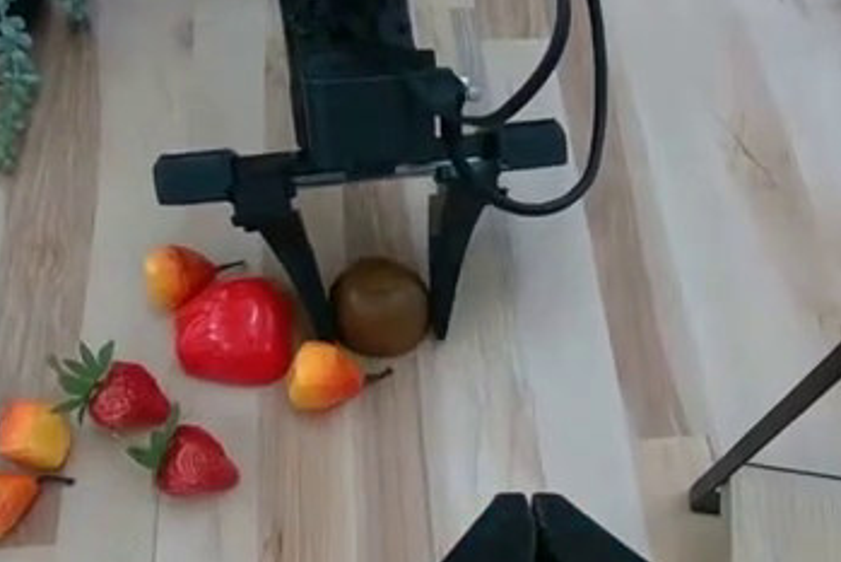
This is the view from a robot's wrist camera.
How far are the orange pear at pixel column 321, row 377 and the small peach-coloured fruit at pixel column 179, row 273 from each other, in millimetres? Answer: That's roughly 91 millimetres.
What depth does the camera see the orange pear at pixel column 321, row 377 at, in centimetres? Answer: Approximately 35.6 centimetres.
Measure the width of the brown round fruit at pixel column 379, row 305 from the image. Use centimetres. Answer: 4.5 centimetres, roughly.
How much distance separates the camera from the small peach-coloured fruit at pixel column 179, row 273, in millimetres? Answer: I'd say 377 millimetres.
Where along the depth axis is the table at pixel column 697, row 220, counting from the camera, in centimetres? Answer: That's 43.6 centimetres.
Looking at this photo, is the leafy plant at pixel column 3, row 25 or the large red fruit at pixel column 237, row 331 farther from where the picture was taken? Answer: That would be the leafy plant.
